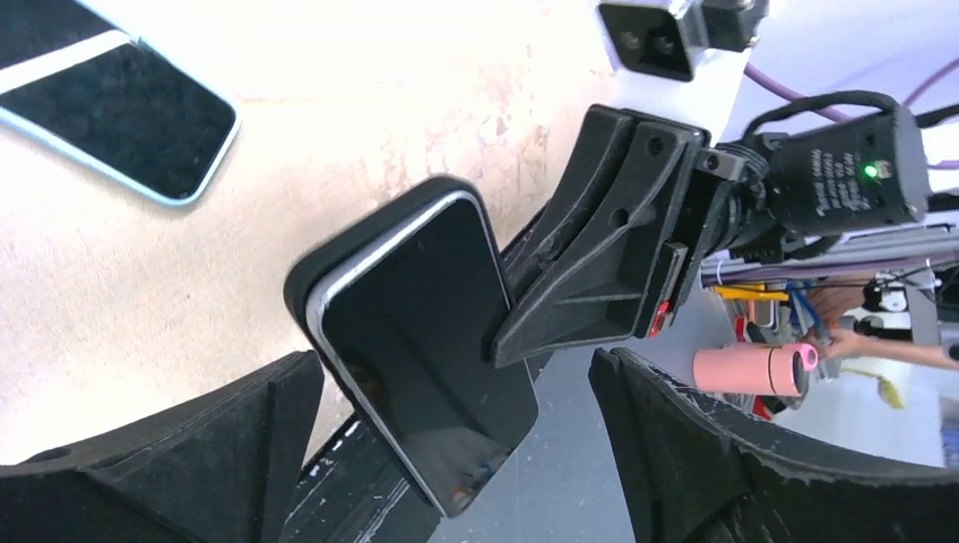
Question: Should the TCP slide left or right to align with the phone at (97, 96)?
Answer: Left

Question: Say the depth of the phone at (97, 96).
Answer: 24.5 centimeters

